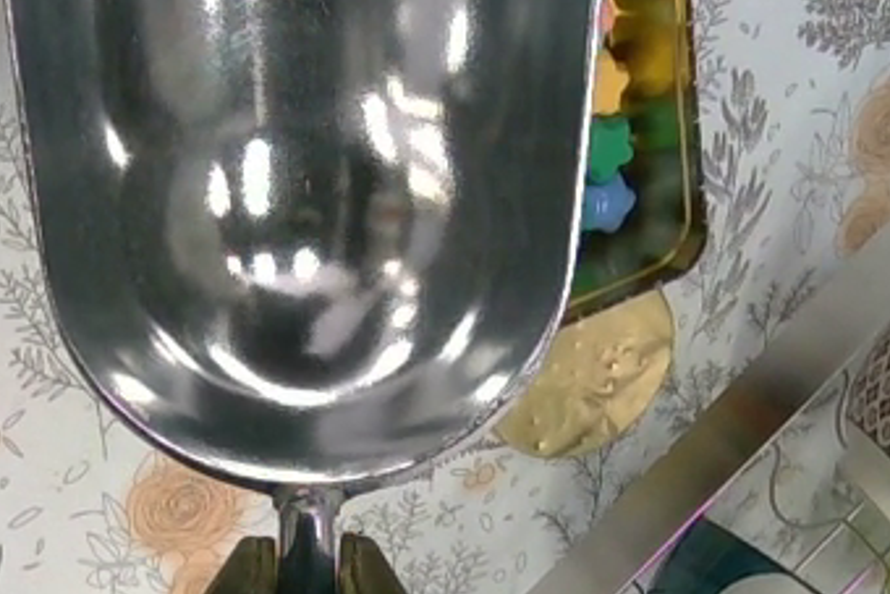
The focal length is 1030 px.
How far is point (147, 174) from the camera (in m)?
0.11
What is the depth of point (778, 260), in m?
0.42
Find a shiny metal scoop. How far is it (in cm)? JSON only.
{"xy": [304, 9], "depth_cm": 10.1}
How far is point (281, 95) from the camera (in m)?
0.10
